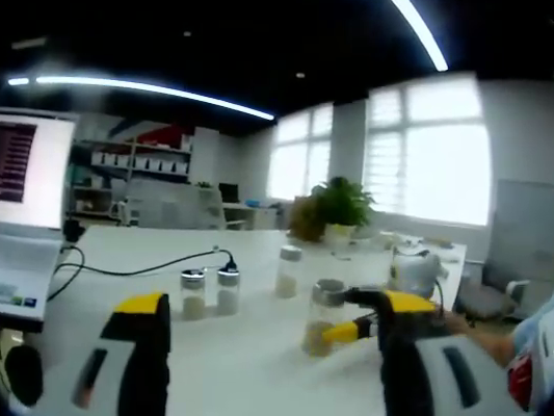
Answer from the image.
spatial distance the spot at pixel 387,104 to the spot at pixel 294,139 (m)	2.0
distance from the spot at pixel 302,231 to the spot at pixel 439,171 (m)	1.9
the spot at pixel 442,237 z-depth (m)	1.8
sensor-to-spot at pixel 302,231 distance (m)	1.3
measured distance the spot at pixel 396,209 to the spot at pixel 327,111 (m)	2.0
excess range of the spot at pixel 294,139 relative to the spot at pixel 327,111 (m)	0.7
